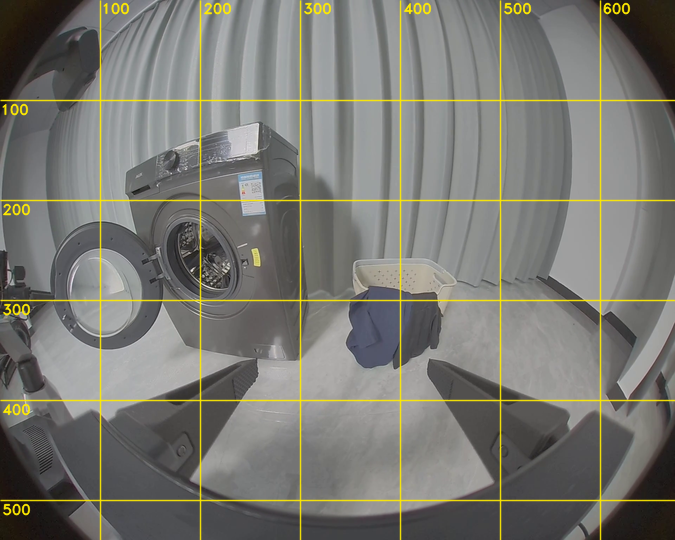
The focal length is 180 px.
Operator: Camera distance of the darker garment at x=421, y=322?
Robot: 601 mm.
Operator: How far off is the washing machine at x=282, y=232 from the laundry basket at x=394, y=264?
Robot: 512 mm.
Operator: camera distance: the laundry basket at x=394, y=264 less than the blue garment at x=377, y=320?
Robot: No.
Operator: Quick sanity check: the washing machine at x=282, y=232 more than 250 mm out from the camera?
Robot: Yes.
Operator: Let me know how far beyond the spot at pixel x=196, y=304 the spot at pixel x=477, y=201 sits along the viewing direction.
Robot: 382 mm.
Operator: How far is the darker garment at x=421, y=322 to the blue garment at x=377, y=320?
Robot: 175 mm.
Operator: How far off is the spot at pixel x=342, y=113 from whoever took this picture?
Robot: 739 mm.
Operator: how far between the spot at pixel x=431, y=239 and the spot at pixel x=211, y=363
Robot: 1338 mm.
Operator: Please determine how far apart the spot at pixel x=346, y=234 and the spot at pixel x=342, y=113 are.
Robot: 654 mm.
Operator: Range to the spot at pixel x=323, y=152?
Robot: 834 mm.
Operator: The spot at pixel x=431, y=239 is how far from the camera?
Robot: 1021 mm.
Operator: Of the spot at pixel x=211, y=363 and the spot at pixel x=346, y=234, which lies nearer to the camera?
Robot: The spot at pixel x=211, y=363.
